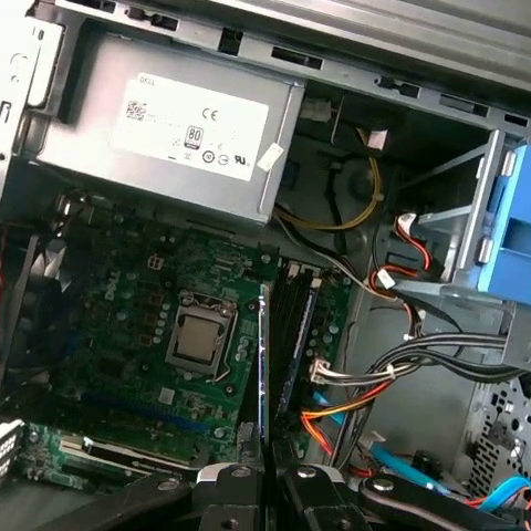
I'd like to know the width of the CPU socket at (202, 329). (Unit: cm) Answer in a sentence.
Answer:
The CPU socket at (202, 329) is roughly 4.8 centimeters across.
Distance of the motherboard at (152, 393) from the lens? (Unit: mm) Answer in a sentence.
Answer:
In camera coordinates, the motherboard at (152, 393) has a depth of 381 millimeters.
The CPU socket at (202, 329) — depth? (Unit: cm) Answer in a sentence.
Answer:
The CPU socket at (202, 329) is at a depth of 37.6 centimeters.
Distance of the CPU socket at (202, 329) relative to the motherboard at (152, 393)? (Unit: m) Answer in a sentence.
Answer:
The distance separating the motherboard at (152, 393) and the CPU socket at (202, 329) is roughly 0.072 meters.
